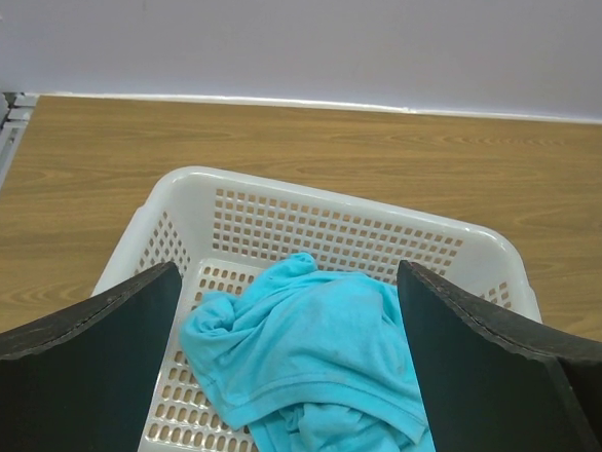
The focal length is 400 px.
What's the 3D distance point (273, 77) to point (198, 123)?
A) 0.294 m
B) 0.137 m
Answer: B) 0.137 m
Not the pixel distance, the real one: how far is point (422, 285) from point (226, 350)?
A) 0.509 m
B) 0.130 m
C) 0.257 m
D) 0.066 m
Answer: C) 0.257 m
Estimate depth: point (226, 350).
A) 0.340 m
B) 1.269 m
C) 0.657 m
Answer: A) 0.340 m
How far does the camera sit from point (422, 285)?
A) 0.517 m
B) 0.120 m
C) 0.249 m
Answer: B) 0.120 m
